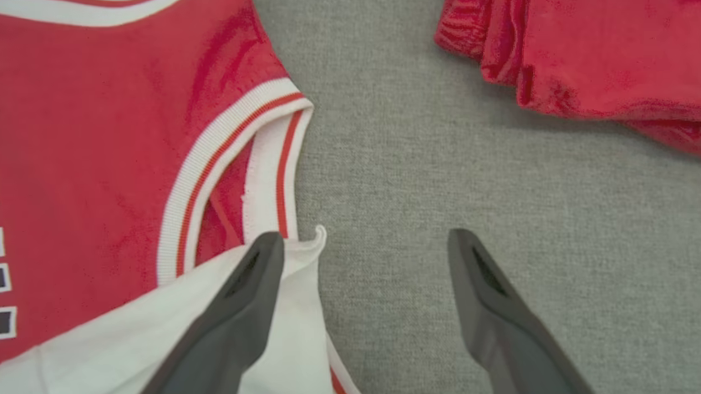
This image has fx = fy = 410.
Query: How far off is the spot at pixel (47, 142) from whoever took this picture (cm)? Answer in JSON.
Result: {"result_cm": 17.7}
Query: Depth of the spot at pixel (4, 210) from the viewer (cm)? Answer in JSON.
Result: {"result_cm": 17.1}
Query: Find the distance between the spot at pixel (320, 77) and the camera. (in cm) Answer in JSON.
Result: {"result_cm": 19.6}
Query: What's the depth to the spot at pixel (31, 30) (cm)? Answer in JSON.
Result: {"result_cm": 18.7}
